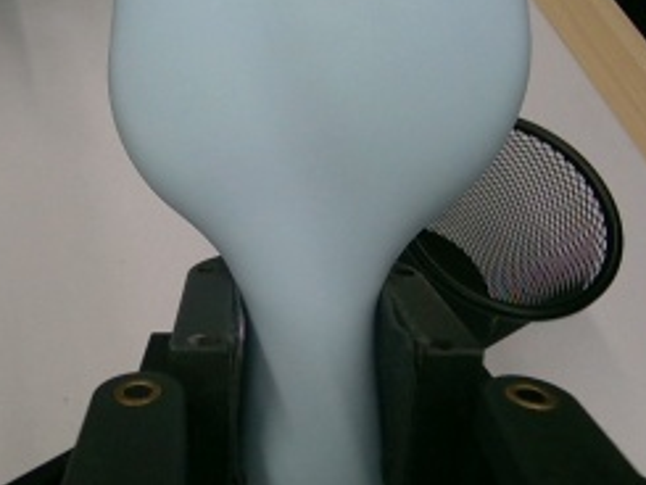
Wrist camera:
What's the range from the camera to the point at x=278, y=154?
0.074 meters.
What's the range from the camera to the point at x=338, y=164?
0.075 meters.
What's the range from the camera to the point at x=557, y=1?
0.471 meters.
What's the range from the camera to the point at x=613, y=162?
0.385 meters.
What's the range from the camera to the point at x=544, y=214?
0.265 meters.
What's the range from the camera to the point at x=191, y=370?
0.071 meters.
